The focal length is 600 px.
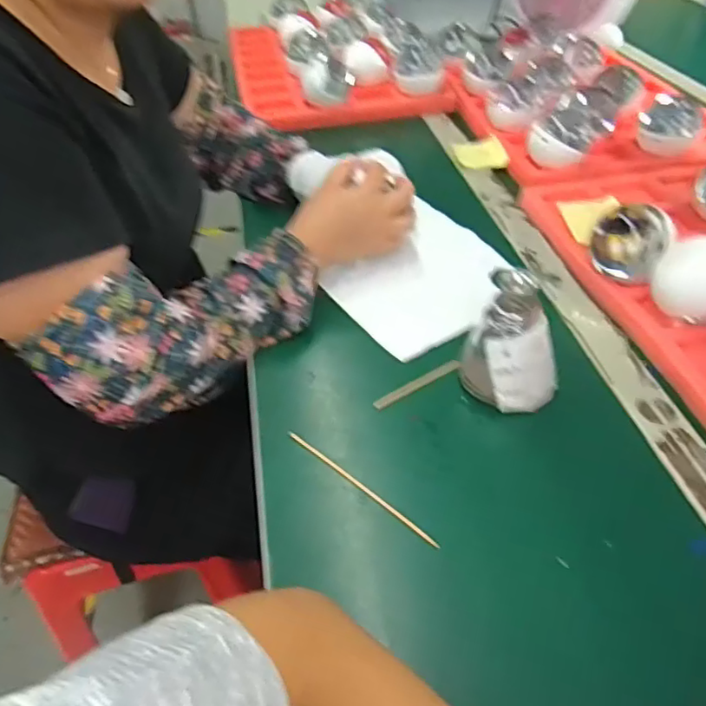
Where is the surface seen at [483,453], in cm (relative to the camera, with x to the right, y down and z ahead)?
(10.8, 8.3, 49.9)

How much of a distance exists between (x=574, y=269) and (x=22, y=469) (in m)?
0.604

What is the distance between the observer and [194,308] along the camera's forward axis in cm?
52.7

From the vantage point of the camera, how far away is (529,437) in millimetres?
487

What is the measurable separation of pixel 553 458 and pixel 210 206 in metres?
0.925

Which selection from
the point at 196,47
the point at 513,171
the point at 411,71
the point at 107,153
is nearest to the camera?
the point at 107,153

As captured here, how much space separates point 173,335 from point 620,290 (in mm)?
414

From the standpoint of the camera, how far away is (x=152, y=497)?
24.55 inches

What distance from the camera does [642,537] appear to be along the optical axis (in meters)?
0.424

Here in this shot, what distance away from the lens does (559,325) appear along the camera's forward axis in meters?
0.562

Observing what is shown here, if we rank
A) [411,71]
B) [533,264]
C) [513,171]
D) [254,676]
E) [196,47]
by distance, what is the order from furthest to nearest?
1. [196,47]
2. [411,71]
3. [513,171]
4. [533,264]
5. [254,676]

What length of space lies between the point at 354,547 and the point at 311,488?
64 mm

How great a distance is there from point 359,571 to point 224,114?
1.916ft

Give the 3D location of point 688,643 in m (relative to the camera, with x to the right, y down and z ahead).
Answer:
(0.214, 0.185, 0.383)

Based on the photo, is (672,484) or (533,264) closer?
(672,484)

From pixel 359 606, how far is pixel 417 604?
0.053 metres

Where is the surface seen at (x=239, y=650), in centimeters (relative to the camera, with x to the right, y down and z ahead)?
(-5.0, 13.3, 26.8)

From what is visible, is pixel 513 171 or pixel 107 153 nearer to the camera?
pixel 107 153

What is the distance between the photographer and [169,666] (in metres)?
0.237

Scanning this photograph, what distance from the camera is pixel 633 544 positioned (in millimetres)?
427

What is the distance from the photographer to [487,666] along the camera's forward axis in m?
0.452

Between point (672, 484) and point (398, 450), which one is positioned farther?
point (398, 450)

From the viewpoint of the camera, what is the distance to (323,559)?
0.530 meters
